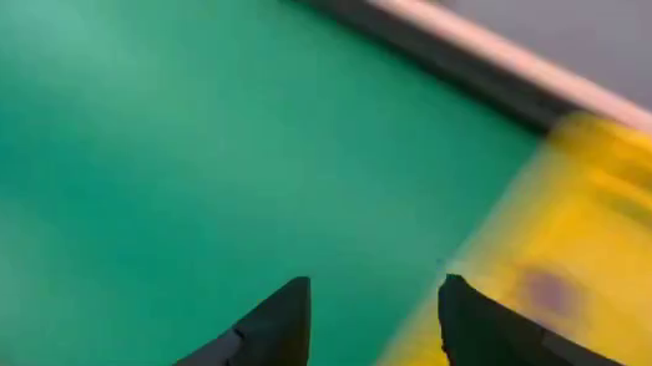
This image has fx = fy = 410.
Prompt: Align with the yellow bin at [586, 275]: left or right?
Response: Right.

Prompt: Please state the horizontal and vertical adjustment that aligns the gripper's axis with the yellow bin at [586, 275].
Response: 4.6 inches to the right and 1.6 inches down.

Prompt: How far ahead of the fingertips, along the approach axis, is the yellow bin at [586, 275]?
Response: Approx. 3.5 inches.

